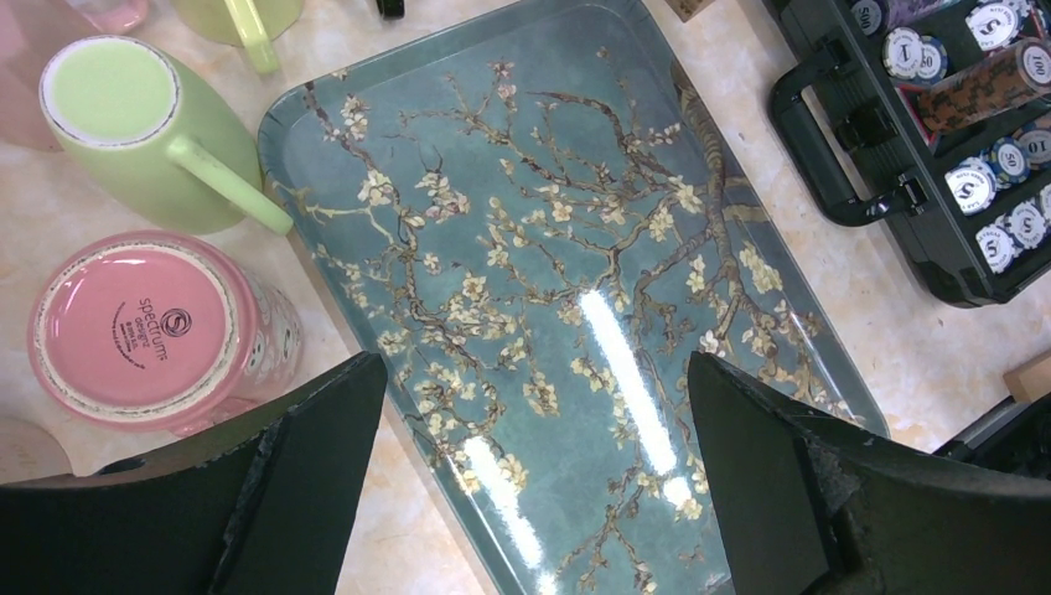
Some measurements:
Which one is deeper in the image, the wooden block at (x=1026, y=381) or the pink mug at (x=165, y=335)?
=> the wooden block
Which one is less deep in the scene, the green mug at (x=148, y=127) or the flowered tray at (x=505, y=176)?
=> the green mug
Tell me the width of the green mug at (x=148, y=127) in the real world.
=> approximately 73 mm
